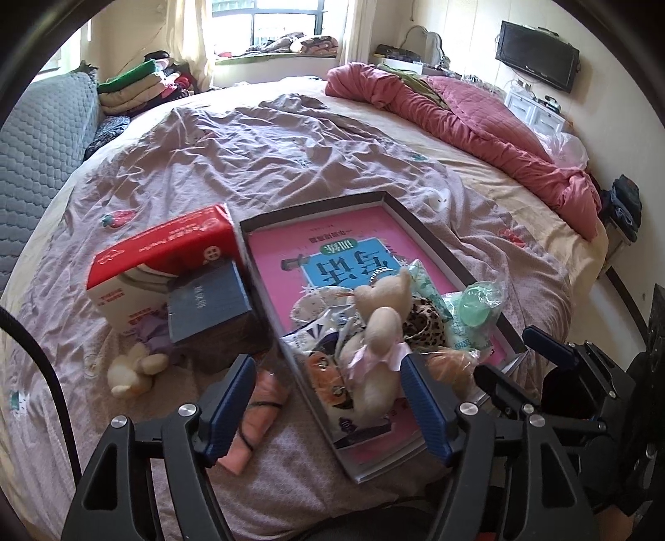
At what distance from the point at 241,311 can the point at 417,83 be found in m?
1.171

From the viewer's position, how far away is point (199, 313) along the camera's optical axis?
0.622 feet

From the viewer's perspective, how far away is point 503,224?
0.393m

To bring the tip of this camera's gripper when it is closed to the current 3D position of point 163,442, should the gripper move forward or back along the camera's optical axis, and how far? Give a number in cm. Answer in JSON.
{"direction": "back", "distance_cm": 7.5}

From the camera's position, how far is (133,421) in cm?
16.7

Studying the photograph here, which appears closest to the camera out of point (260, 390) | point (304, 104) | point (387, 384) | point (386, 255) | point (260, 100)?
point (387, 384)

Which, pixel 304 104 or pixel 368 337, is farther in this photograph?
pixel 304 104

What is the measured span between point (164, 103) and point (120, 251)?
5.450 feet

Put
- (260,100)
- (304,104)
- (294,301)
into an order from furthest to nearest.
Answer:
(260,100) > (304,104) > (294,301)

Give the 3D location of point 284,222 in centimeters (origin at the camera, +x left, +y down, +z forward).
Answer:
(6.1, -9.1, 32.6)

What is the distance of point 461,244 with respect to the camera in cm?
33.0

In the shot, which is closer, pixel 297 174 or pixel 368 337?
pixel 368 337

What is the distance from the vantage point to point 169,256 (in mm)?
204

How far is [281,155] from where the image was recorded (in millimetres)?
480

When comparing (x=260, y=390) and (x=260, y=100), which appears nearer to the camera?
(x=260, y=390)

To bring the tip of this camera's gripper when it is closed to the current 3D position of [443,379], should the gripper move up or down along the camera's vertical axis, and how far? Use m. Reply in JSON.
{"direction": "down", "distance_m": 0.033}

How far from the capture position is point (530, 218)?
0.445 meters

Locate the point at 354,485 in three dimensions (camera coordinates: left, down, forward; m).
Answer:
(-0.020, 0.157, 0.162)

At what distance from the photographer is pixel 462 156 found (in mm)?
615

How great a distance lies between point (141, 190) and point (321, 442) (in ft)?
1.827

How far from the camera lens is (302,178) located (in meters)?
0.395

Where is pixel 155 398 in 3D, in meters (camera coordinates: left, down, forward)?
(0.168, 0.104, 0.187)

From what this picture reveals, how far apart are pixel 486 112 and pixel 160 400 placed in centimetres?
114.4

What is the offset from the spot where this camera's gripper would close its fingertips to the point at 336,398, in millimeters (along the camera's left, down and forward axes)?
(-5, 44, 46)

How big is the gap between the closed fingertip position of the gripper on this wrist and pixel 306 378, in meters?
0.070

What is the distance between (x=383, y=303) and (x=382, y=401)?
68mm

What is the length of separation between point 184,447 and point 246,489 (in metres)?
0.150
